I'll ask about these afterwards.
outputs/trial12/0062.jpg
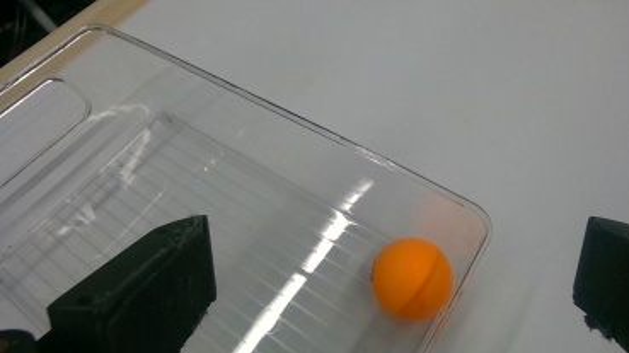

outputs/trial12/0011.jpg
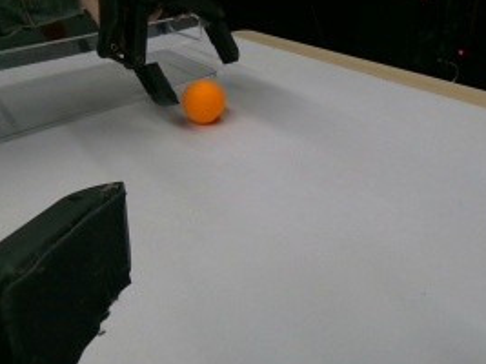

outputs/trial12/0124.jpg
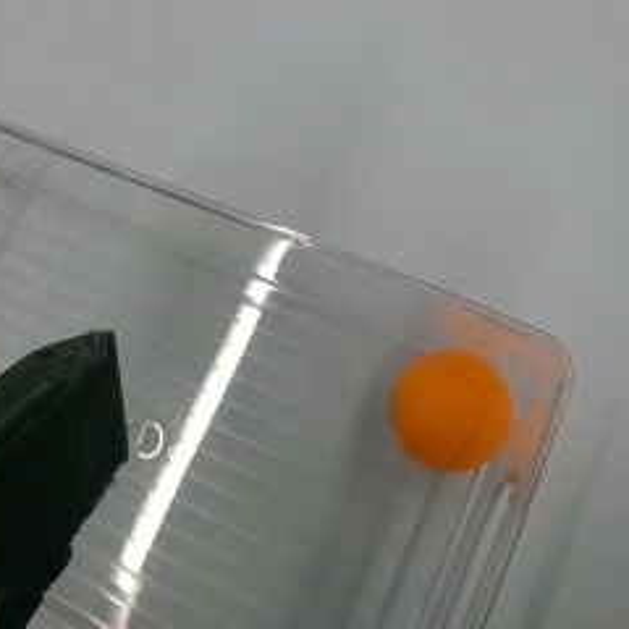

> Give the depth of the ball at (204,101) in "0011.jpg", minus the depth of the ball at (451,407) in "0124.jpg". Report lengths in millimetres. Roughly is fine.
183 millimetres
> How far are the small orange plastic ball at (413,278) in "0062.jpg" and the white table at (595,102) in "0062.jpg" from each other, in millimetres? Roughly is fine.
201 millimetres
